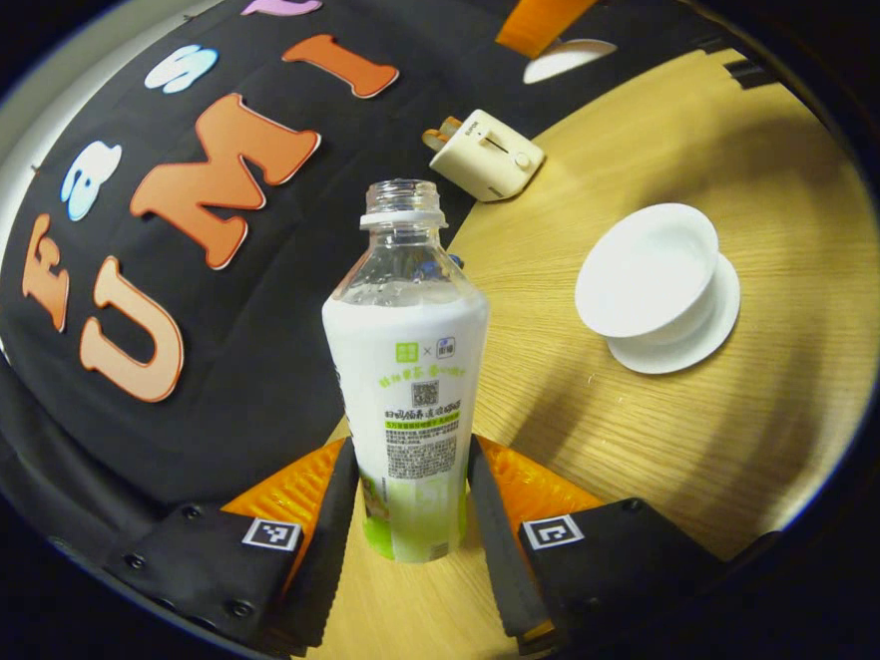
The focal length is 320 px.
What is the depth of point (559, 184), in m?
0.362
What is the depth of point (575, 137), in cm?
39.2
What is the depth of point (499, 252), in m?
0.409
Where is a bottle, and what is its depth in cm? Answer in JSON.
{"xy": [404, 309], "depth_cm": 8.8}
